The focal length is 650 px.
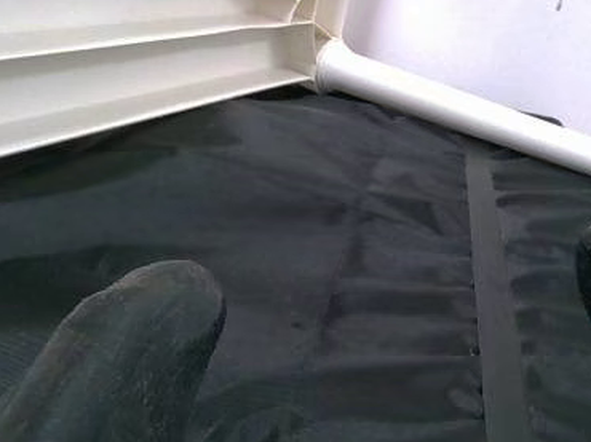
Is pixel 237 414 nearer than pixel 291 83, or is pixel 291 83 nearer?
pixel 237 414

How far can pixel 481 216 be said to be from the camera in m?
0.38

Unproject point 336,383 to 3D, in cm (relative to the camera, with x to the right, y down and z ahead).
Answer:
(1.5, 6.1, 24.1)

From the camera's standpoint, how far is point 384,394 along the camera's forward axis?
0.782 ft

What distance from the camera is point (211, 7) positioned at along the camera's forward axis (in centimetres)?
43.4

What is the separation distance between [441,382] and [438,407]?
0.048 ft

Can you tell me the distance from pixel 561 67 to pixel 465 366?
0.45 meters

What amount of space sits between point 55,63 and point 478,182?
0.27 metres

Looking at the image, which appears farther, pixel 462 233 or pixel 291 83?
pixel 291 83

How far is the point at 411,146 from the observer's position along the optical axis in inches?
18.53

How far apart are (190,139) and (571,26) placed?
39.6 centimetres

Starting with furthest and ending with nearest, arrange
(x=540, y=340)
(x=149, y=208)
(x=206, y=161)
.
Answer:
(x=206, y=161), (x=149, y=208), (x=540, y=340)

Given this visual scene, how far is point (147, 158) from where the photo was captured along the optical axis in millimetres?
373

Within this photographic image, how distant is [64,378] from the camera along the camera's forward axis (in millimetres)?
68

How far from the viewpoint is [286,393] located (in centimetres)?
23.3

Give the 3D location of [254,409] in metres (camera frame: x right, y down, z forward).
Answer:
(-0.014, 0.065, 0.224)

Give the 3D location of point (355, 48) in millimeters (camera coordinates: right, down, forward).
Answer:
(59, -169, 632)

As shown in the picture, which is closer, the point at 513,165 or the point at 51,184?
the point at 51,184

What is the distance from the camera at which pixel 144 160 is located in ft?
1.22

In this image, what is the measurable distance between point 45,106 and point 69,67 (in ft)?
0.08

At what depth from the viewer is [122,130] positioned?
1.308 feet

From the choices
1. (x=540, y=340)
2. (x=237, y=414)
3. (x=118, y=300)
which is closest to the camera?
(x=118, y=300)

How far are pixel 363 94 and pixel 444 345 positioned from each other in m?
0.32
